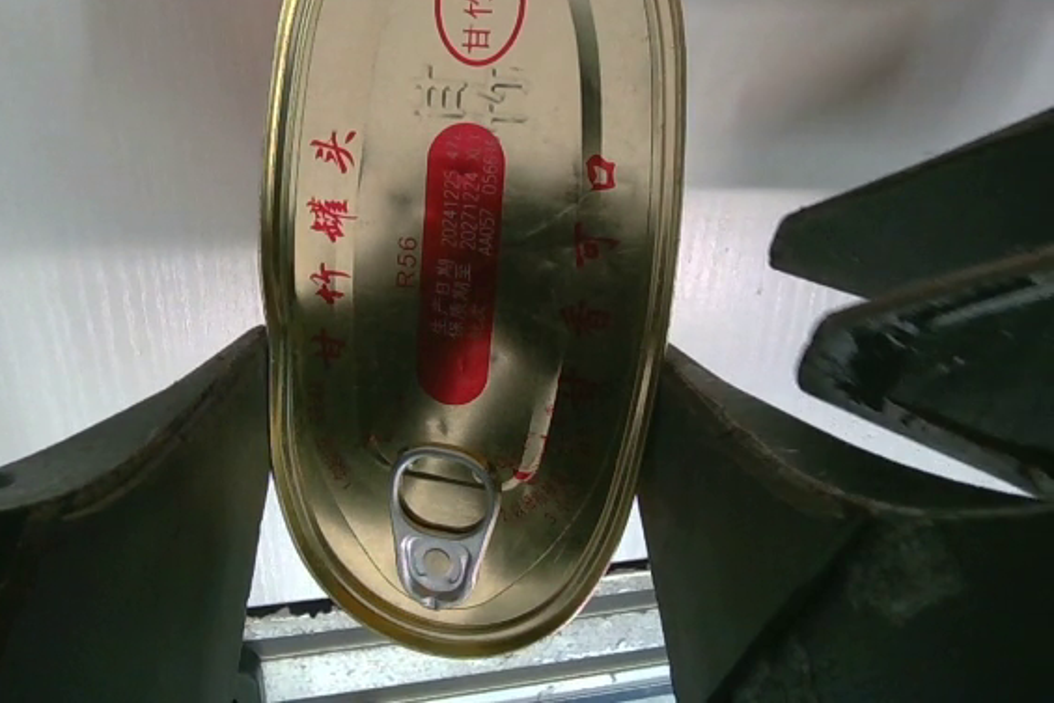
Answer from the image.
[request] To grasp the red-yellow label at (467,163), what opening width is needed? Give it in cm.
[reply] 1.2 centimeters
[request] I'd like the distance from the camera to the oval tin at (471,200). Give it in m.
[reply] 0.118 meters
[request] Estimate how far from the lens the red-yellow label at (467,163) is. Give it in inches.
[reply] 4.6 inches
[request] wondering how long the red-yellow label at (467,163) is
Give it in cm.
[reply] 4.7 centimeters
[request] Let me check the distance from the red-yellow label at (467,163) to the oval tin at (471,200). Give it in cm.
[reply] 0.6 centimeters
